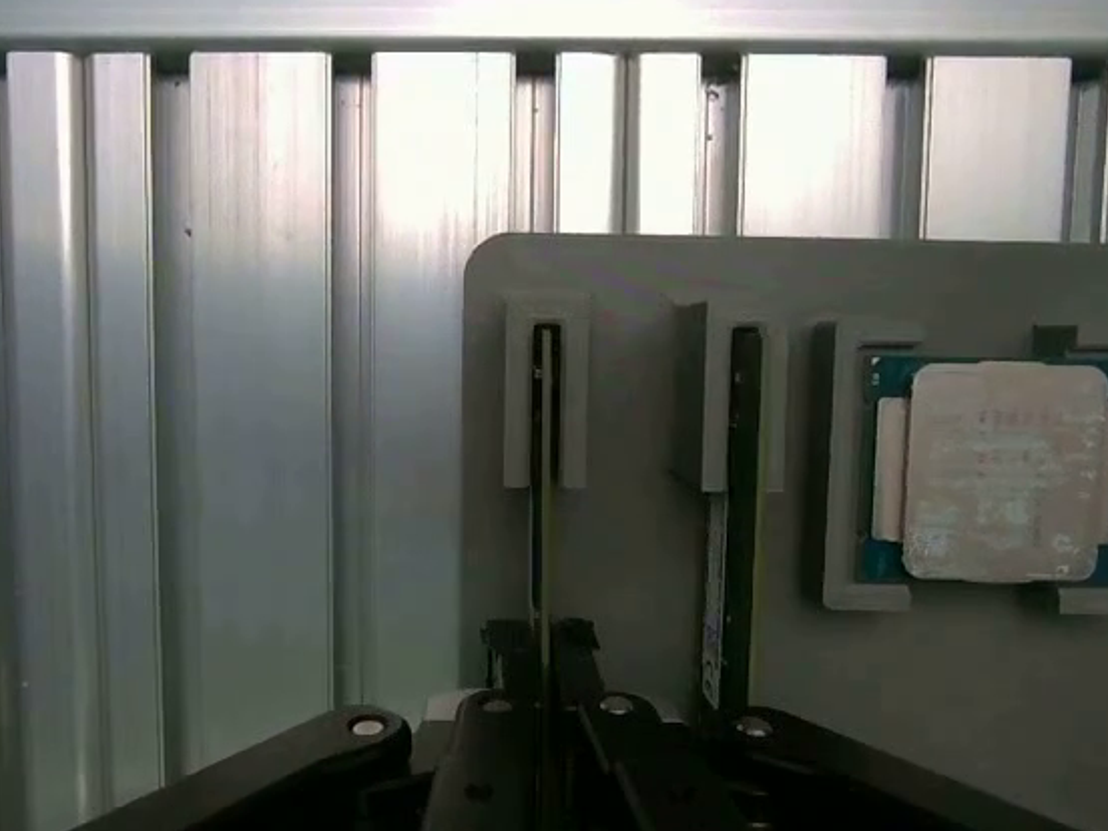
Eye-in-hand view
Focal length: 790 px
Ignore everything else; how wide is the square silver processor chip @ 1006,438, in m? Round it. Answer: 0.04 m
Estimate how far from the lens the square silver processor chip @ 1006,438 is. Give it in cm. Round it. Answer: 15 cm
